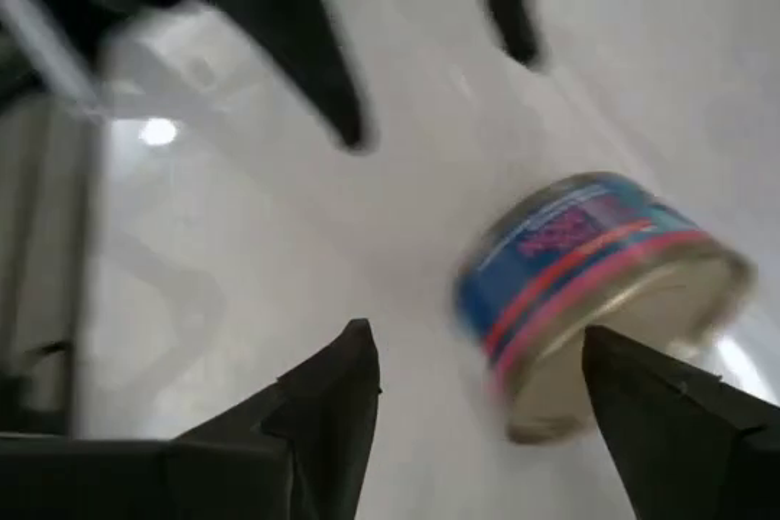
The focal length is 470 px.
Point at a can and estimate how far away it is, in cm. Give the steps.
Location: (594, 257)
Edge pixels: (487, 358), (691, 222)
Apparent size = sqrt((691 - 487)**2 + (358 - 222)**2) = 245 px
Real size ~ 6.6 cm
Distance from the camera = focal length * real size / apparent size = 470 * 6.6 / 245 = 12.7 cm
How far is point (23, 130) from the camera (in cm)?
47.0
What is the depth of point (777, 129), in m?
0.196
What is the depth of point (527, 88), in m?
0.254
